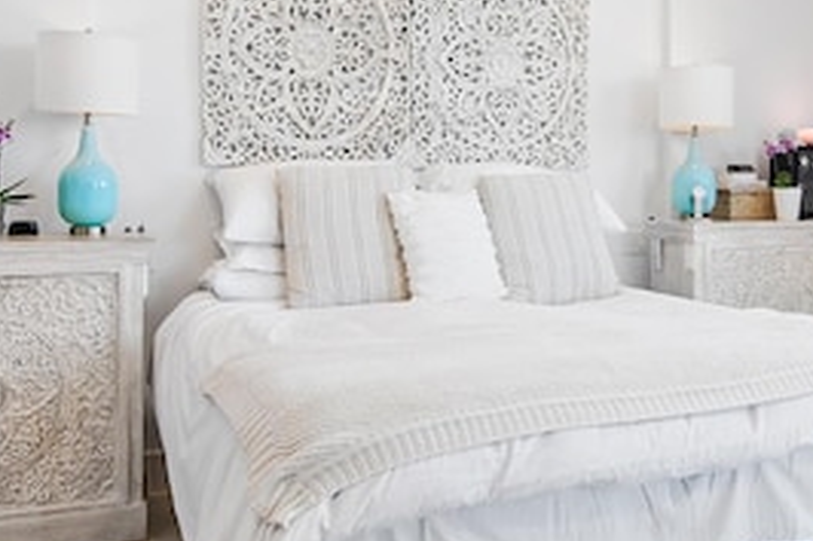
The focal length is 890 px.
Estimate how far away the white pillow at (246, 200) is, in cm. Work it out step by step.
Edge pixels: (246, 165), (246, 245)
Real size ≈ 26.9 cm
Apparent size = 245 - 165 = 80 px
Distance = focal length * real size / apparent size = 890 * 26.9 / 80 = 299.3 cm
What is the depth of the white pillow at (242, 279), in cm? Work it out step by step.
Edge pixels: (202, 276), (285, 294)
Real size ≈ 27.6 cm
Apparent size = sqrt((285 - 202)^2 + (294 - 276)^2) = 85 px
Distance = focal length * real size / apparent size = 890 * 27.6 / 85 = 289.0 cm
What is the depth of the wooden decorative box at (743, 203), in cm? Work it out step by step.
Edge pixels: (712, 210), (773, 207)
Real size ≈ 26.0 cm
Apparent size = sqrt((773 - 712)^2 + (210 - 207)^2) = 61 px
Distance = focal length * real size / apparent size = 890 * 26.0 / 61 = 379.3 cm
